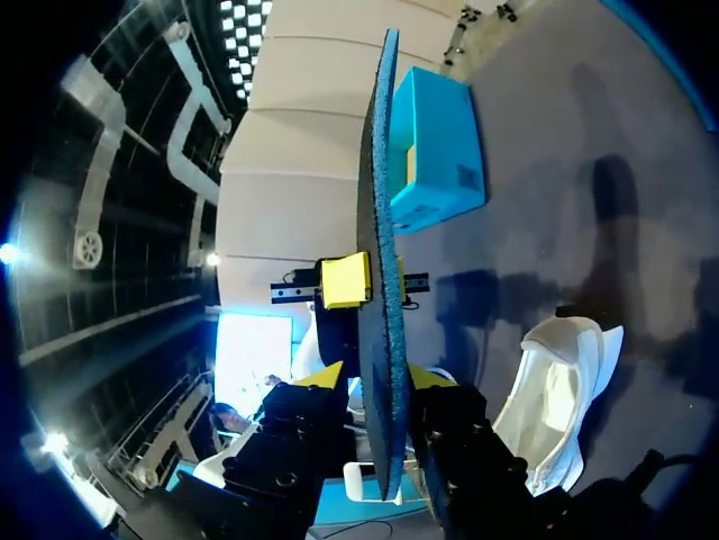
Prompt: How far is the teal box at column 433, row 147 from me, looking through this camera? A rough figure will do.
Response: 34 centimeters.

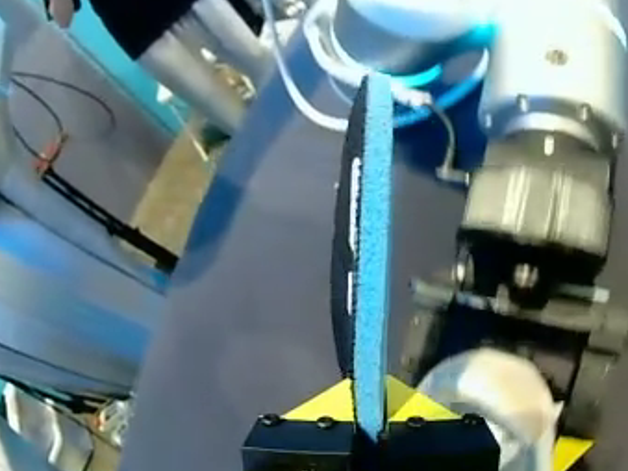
Prompt: How far is the insole at column 364, row 227 from me, looking through this camera? A rough figure will do.
Response: 8 centimeters.

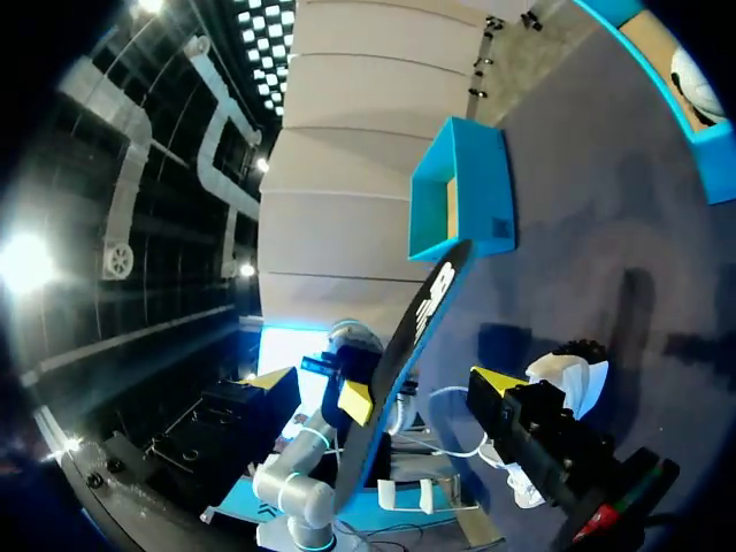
Prompt: How far is the insole at column 405, row 345 from me, looking through this camera? A rough figure will do.
Response: 16 centimeters.

